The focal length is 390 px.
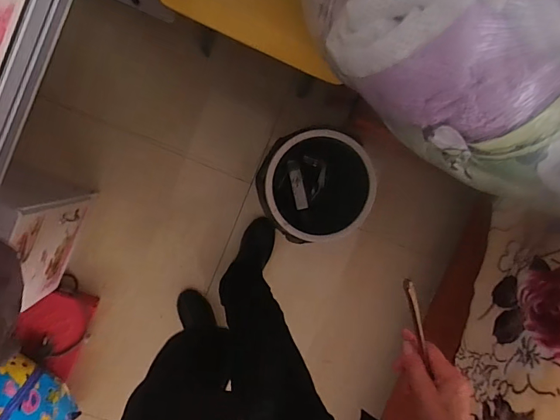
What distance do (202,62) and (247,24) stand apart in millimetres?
404

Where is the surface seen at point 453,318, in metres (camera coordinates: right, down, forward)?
(0.423, 0.265, 0.960)

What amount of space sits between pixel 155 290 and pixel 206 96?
61.4 centimetres

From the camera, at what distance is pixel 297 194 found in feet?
3.64

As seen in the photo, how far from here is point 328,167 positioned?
1.12 m

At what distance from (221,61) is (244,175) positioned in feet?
1.12

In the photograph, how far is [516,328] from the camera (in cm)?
73.3

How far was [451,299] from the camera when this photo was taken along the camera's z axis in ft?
3.27

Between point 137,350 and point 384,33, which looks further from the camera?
point 137,350

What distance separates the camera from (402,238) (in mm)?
1363

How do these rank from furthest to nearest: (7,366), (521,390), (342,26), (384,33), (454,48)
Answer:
(7,366)
(521,390)
(342,26)
(384,33)
(454,48)

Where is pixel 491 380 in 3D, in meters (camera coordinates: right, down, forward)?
(0.400, 0.322, 0.746)

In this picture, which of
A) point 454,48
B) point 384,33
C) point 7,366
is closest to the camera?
point 454,48

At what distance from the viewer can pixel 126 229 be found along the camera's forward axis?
124.1cm

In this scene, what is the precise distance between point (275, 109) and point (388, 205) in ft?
1.88

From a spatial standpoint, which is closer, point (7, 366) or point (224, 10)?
point (224, 10)

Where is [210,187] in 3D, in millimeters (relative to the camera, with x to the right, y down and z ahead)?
(-223, -71, 1258)

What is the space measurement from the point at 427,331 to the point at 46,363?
99.5 cm

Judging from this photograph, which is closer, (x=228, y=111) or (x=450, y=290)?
(x=450, y=290)

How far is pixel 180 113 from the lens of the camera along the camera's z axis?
1169mm

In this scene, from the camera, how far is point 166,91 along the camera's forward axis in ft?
3.73

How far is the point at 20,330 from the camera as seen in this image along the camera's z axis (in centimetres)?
98.7

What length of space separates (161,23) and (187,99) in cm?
20.8
